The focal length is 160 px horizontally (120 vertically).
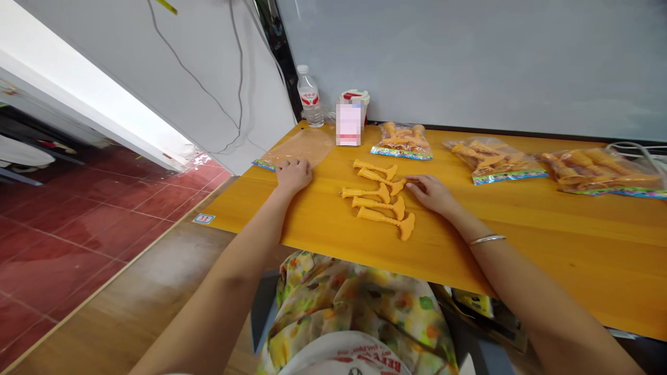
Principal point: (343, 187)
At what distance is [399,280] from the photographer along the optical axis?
395 millimetres

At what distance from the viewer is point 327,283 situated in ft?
1.387

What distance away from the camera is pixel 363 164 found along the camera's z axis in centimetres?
43.8

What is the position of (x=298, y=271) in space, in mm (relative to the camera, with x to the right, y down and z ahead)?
(-143, 359, 526)

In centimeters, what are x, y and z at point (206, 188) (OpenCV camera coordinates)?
(-134.1, 2.2, 161.3)

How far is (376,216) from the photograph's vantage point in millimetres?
328

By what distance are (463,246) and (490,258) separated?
0.053 metres

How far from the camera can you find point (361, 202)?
13.93 inches

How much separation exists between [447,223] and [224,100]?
2.904 ft

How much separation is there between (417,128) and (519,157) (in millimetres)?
275

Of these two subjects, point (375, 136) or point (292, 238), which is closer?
point (292, 238)

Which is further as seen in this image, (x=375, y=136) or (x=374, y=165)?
(x=375, y=136)

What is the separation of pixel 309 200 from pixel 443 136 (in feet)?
1.588

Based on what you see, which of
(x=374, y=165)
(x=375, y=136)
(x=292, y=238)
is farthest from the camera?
(x=375, y=136)

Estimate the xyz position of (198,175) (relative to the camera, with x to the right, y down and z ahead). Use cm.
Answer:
(-153.7, -15.6, 174.0)

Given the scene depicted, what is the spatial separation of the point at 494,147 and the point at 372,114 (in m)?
0.397

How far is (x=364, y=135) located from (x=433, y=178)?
0.313 metres

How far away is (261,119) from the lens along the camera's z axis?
743mm

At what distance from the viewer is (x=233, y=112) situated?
680 mm

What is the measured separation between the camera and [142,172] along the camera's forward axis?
1730 millimetres

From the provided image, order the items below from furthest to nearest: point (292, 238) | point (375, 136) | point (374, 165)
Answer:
1. point (375, 136)
2. point (374, 165)
3. point (292, 238)

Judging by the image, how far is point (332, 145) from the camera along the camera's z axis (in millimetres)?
537
